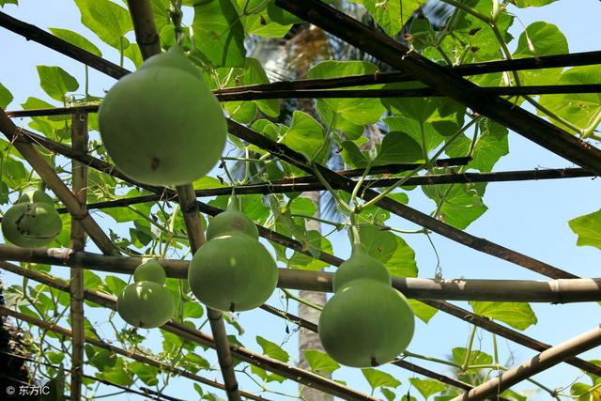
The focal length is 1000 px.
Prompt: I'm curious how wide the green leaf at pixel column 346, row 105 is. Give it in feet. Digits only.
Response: 0.6

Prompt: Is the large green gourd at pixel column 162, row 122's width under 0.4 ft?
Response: no

